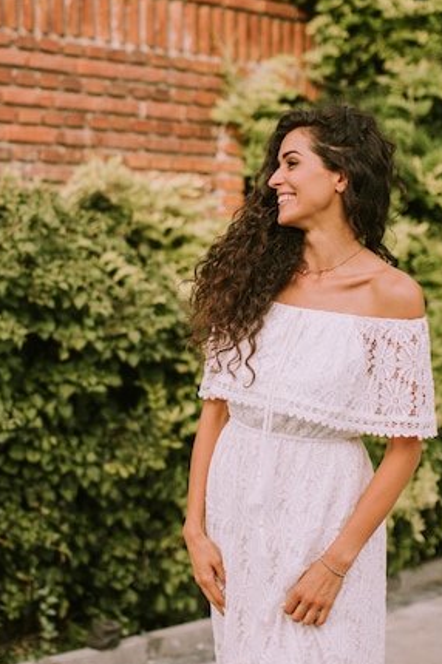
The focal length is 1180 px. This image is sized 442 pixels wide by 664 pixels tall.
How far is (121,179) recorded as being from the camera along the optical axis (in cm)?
541

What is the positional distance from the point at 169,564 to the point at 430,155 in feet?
9.05

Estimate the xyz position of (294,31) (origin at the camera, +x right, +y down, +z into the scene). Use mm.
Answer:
(435, -1778, 6913)

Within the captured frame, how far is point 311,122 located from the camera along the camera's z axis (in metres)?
2.97

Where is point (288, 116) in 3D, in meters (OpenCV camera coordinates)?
(0.17, -0.56, 3.02)

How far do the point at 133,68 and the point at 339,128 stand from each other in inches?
129

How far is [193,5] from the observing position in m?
6.30

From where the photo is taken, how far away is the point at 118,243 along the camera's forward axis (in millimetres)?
5225

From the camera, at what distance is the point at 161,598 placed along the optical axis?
5.39 m

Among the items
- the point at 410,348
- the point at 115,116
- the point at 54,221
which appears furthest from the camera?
the point at 115,116

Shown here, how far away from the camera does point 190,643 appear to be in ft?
17.7

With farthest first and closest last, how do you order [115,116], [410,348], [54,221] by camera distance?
[115,116] → [54,221] → [410,348]

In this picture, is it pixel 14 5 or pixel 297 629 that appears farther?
pixel 14 5

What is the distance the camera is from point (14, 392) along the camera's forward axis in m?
4.87

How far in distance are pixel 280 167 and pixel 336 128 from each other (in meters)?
0.19

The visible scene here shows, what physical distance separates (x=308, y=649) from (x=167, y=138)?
3.84 metres

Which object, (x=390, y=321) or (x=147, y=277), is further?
(x=147, y=277)

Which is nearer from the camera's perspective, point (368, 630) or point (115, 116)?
point (368, 630)

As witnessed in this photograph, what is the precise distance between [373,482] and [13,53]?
341cm

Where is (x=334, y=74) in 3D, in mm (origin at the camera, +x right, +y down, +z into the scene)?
(677, -1534, 6979)

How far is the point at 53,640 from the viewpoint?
5204 mm

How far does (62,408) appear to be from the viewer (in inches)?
193
